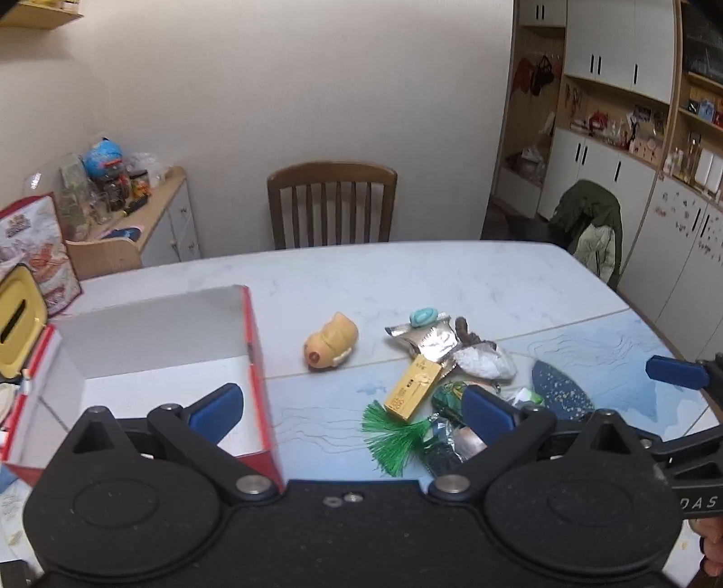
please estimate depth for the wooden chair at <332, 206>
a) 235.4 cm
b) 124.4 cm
b
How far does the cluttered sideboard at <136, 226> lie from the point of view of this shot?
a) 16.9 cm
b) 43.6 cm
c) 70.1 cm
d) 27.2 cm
c
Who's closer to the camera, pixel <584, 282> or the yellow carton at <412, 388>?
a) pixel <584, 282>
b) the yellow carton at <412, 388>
b
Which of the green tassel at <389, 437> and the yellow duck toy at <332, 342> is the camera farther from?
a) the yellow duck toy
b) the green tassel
a
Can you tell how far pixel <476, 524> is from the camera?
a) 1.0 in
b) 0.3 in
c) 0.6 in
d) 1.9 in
d
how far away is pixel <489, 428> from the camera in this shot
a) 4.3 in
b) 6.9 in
a
